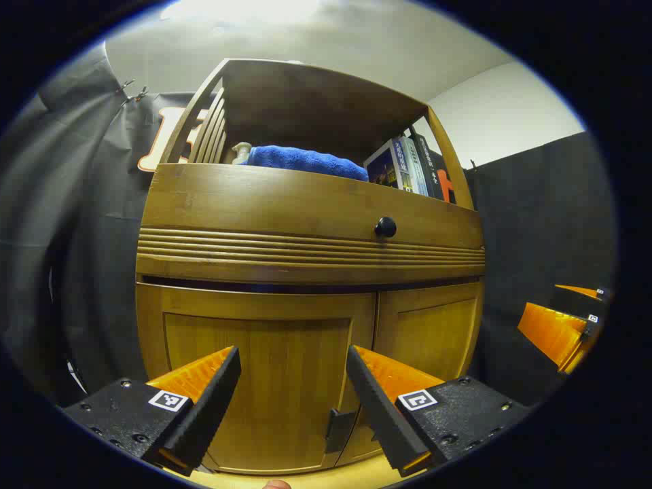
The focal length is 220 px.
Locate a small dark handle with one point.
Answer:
[339, 427]

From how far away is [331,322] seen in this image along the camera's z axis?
22.1 centimetres

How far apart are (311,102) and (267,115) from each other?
139 millimetres

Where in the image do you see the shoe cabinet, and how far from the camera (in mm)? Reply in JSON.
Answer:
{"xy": [308, 271], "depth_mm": 215}

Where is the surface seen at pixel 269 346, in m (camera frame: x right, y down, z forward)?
(-0.055, 0.118, 0.193)

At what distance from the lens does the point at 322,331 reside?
0.709 ft

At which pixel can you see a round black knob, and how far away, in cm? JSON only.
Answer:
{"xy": [385, 227], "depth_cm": 24.8}

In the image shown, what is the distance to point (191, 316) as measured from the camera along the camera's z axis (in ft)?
0.55

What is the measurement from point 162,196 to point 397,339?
34.3 centimetres

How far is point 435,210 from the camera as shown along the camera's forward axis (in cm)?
30.8

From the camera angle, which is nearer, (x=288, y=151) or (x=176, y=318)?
(x=176, y=318)

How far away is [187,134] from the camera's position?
24.3 cm

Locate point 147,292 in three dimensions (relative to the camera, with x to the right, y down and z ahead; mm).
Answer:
(-169, 53, 152)

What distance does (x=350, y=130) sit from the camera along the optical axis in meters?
0.61

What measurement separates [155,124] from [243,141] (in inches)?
14.13

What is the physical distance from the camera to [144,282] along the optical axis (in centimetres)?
15.6

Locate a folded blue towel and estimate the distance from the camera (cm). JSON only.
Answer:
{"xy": [304, 162], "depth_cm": 27.3}

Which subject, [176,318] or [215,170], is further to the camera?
[215,170]

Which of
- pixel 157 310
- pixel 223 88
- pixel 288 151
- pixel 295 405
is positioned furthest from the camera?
pixel 223 88

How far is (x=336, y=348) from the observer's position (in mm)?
221

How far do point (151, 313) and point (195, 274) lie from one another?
0.07 meters
